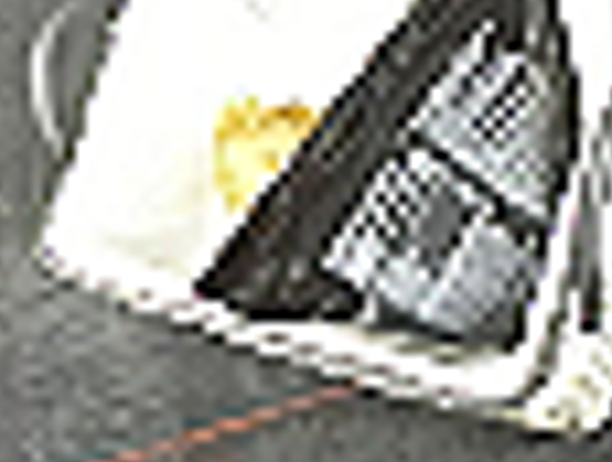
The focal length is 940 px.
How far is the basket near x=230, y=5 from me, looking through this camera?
77.2 centimeters

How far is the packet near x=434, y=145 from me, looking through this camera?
49.8 centimeters

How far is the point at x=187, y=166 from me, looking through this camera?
76.4 centimeters

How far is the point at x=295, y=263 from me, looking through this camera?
47.3 centimeters

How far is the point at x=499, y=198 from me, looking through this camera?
53.4 centimeters

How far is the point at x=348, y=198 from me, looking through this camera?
47.6 centimeters

